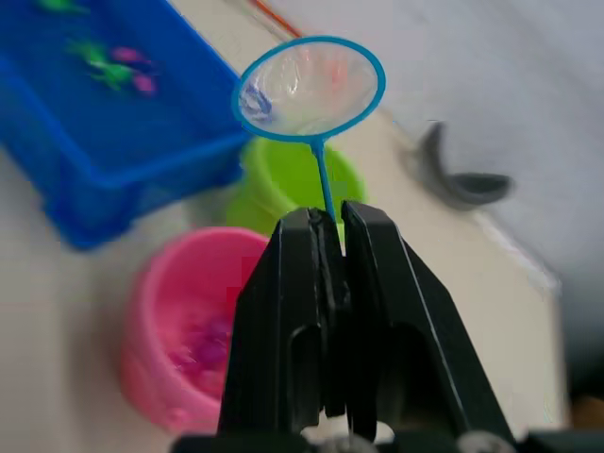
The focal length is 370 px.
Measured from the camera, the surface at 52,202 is 26.2 centimetres away.
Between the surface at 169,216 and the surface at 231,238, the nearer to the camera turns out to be the surface at 231,238.
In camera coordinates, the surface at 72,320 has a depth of 24.4 centimetres.
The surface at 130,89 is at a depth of 37.7 centimetres.
